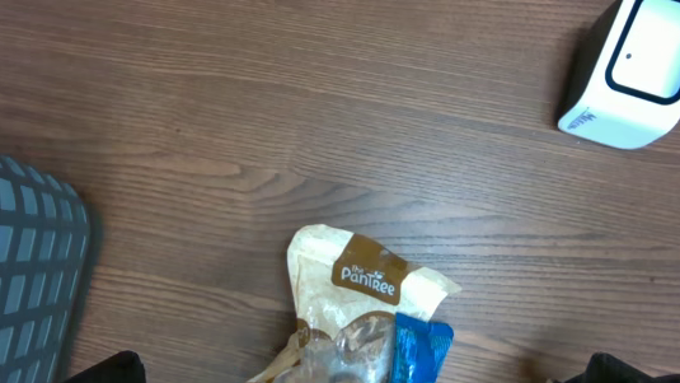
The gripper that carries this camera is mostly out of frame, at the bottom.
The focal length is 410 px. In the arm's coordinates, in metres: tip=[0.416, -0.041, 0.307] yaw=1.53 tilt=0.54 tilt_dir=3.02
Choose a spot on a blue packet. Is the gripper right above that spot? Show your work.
Blue packet: at (422, 337)
Where the gripper would land: (340, 295)
Error right in the image: about 0.077 m
Error up in the image: about -0.040 m
Image right, in the arm's axes = (cos(yaw), sin(yaw)) = (cos(1.53), sin(1.53)) = (0.041, 0.999)
Image up, in the arm's axes = (-sin(yaw), cos(yaw)) = (-0.999, 0.041)
Move = error right * image right + error up * image up = 0.077 * (0.041, 0.999) + (-0.040) * (-0.999, 0.041) = (0.043, 0.075) m
New position = tip + move = (0.416, -0.041) + (0.043, 0.075) = (0.459, 0.034) m
Length of the move = sqrt(0.043^2 + 0.075^2) = 0.086 m
Lined up (within 0.02 m)? 0.086 >= 0.02, so no
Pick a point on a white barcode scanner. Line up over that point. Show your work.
White barcode scanner: at (648, 46)
Where the gripper would land: (340, 295)
Error right in the image: about 0.263 m
Error up in the image: about 0.216 m
Image right, in the arm's axes = (cos(yaw), sin(yaw)) = (cos(1.53), sin(1.53)) = (0.041, 0.999)
Image up, in the arm's axes = (-sin(yaw), cos(yaw)) = (-0.999, 0.041)
Move = error right * image right + error up * image up = 0.263 * (0.041, 0.999) + 0.216 * (-0.999, 0.041) = (-0.205, 0.272) m
New position = tip + move = (0.416, -0.041) + (-0.205, 0.272) = (0.211, 0.231) m
Length of the move = sqrt((-0.205)^2 + 0.272^2) = 0.341 m
Lined up before the move (within 0.02 m)? 0.341 >= 0.02, so no
